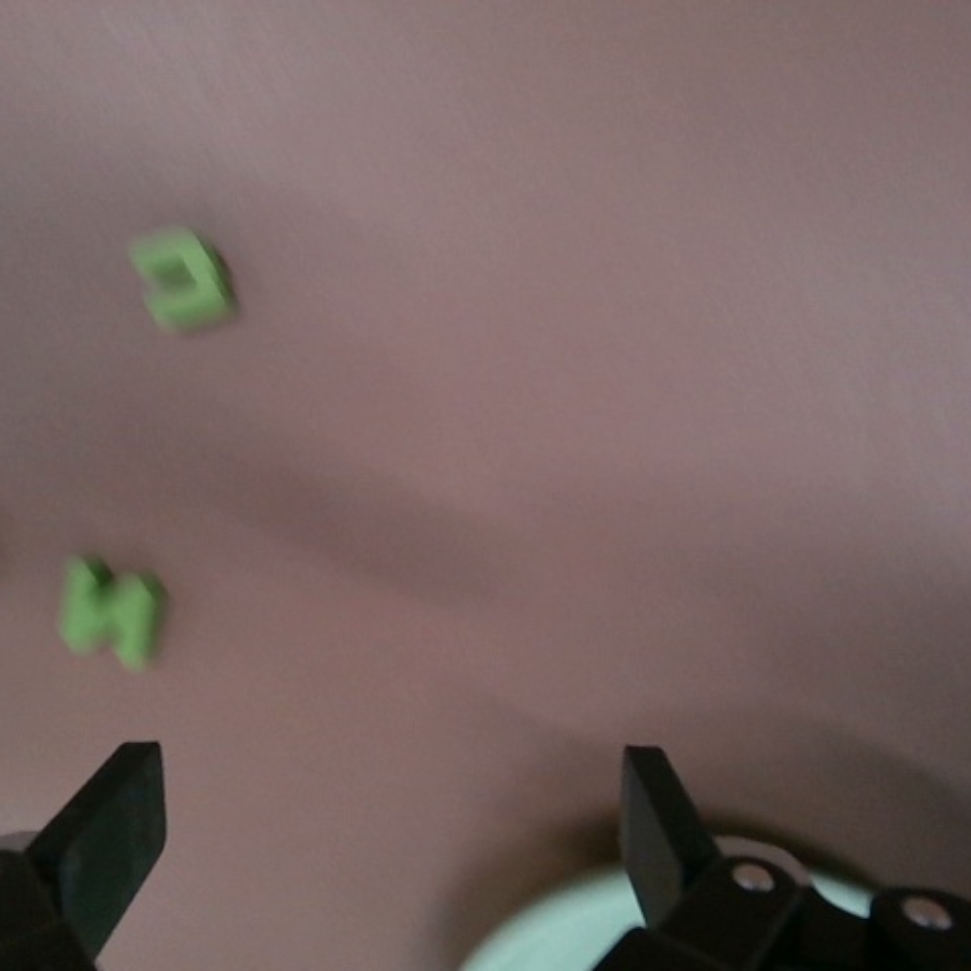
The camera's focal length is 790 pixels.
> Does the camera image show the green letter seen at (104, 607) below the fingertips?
no
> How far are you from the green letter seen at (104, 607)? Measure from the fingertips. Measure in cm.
14.9
